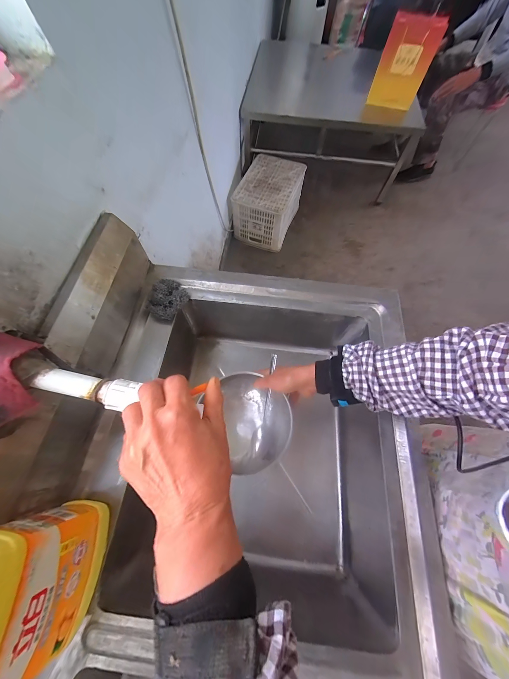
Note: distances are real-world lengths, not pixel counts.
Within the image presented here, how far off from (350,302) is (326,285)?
65 millimetres

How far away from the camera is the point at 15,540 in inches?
8.48

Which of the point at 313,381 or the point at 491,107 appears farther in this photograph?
the point at 491,107

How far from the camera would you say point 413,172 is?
6.034 feet

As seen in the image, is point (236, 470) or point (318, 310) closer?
point (236, 470)

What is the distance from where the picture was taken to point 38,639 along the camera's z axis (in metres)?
0.226

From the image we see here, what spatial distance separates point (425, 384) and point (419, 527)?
22.7 cm

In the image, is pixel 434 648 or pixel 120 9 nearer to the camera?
pixel 434 648

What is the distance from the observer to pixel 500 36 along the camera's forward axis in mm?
1389

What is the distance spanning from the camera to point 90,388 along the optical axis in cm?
26.3

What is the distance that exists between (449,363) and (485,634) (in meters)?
0.341

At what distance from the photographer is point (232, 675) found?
12.2 centimetres

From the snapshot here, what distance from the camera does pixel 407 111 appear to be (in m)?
1.430

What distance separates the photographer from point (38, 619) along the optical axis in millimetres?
225

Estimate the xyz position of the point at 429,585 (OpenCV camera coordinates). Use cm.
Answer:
(24.0, 33.7, 31.7)

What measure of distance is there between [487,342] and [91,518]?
1.694ft

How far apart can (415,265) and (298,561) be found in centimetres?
170.6

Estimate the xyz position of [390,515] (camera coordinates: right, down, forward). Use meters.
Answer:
(0.210, 0.272, 0.358)

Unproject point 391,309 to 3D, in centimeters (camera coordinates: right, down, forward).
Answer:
(29.1, -6.3, 49.3)

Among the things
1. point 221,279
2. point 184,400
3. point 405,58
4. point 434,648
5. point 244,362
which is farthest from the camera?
point 405,58

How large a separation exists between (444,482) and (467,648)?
0.201 metres

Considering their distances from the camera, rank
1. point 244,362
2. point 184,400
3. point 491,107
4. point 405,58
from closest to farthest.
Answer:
point 184,400, point 244,362, point 405,58, point 491,107

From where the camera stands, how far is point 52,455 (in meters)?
0.322
